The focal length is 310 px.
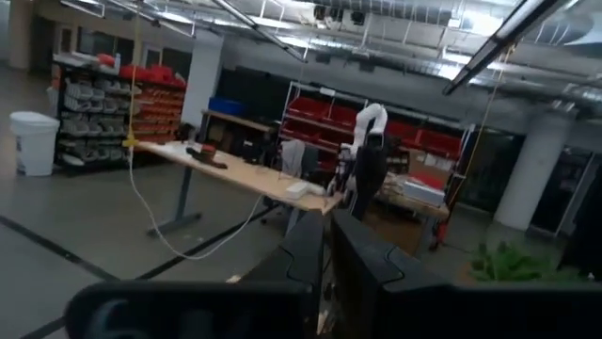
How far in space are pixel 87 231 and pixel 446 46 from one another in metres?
4.492

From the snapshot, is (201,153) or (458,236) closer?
(201,153)

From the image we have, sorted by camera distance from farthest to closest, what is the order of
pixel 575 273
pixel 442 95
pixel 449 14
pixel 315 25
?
pixel 442 95 → pixel 315 25 → pixel 449 14 → pixel 575 273

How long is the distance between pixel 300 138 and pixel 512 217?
3.653 m

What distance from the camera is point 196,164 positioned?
251.7 centimetres

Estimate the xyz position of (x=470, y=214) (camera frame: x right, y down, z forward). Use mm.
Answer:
(3024, 754, 5462)

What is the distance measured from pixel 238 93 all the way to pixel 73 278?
3683 mm

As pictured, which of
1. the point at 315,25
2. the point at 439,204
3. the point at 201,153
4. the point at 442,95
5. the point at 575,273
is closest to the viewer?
the point at 575,273

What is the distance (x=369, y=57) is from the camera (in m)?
4.792

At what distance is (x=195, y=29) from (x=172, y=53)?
0.546 meters

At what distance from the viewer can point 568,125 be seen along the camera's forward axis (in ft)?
15.223

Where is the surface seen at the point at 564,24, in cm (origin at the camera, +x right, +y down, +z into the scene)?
(266.2, -150.7, 307.0)

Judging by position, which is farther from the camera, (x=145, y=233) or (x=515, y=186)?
(x=515, y=186)

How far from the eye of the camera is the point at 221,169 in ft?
8.416

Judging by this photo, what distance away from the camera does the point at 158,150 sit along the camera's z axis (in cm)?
259.0

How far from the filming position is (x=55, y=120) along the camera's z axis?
319.8 centimetres

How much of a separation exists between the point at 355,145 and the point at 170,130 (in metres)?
3.411

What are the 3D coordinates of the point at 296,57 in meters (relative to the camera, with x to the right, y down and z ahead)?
(-0.104, -1.866, 4.966)

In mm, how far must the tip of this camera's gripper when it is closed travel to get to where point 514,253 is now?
604

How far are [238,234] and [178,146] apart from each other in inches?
41.90

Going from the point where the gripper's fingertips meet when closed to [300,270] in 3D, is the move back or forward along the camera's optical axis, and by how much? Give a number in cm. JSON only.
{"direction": "back", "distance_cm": 4.6}

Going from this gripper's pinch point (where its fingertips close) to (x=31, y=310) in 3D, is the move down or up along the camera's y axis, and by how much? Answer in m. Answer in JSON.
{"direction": "down", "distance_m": 0.743}

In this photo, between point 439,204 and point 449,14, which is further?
point 449,14

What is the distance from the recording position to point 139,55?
16.218 feet

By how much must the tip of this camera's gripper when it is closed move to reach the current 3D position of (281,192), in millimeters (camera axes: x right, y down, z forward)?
(-176, 137, 2259)

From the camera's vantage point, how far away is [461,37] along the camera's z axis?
12.456 feet

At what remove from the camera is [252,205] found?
4059 millimetres
